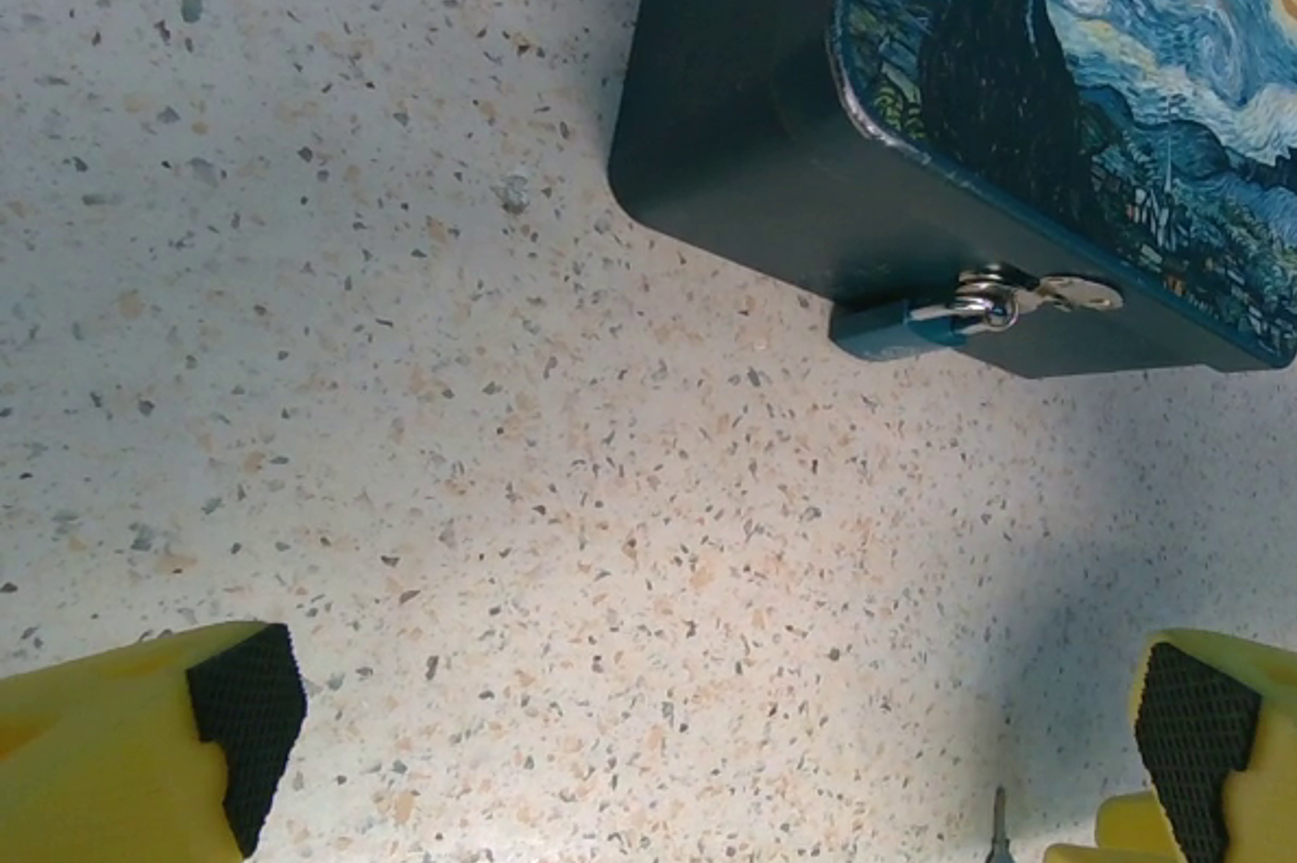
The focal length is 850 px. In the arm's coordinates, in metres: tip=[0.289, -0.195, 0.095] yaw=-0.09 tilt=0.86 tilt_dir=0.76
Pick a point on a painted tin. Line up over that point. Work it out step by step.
Painted tin: at (742, 120)
Spot straight below the gripper: (439, 585)
Offset right in the image: about 0.033 m
Offset up in the image: about 0.082 m
Image right, in the arm's axes = (cos(yaw), sin(yaw)) = (cos(-0.09), sin(-0.09)) = (0.996, -0.090)
Image up, in the arm's axes = (-sin(yaw), cos(yaw)) = (0.090, 0.996)
Move = offset right * image right + offset up * image up = 0.033 * (0.996, -0.090) + 0.082 * (0.090, 0.996) = (0.040, 0.079) m
Goal = tip + move = (0.289, -0.195) + (0.040, 0.079) = (0.329, -0.116) m
Distance to move = sqrt(0.040^2 + 0.079^2) = 0.089 m
Lined up already (within 0.02 m)? 0.089 >= 0.02, so no
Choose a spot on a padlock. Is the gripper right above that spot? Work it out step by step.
Padlock: at (894, 325)
Spot straight below the gripper: (439, 585)
Offset right in the image: about 0.101 m
Offset up in the image: about 0.057 m
Image right, in the arm's axes = (cos(yaw), sin(yaw)) = (cos(-0.09), sin(-0.09)) = (0.996, -0.090)
Image up, in the arm's axes = (-sin(yaw), cos(yaw)) = (0.090, 0.996)
Move = offset right * image right + offset up * image up = 0.101 * (0.996, -0.090) + 0.057 * (0.090, 0.996) = (0.106, 0.048) m
Goal = tip + move = (0.289, -0.195) + (0.106, 0.048) = (0.395, -0.147) m
Distance to move = sqrt(0.106^2 + 0.048^2) = 0.116 m
Lined up (within 0.02 m)? 0.116 >= 0.02, so no
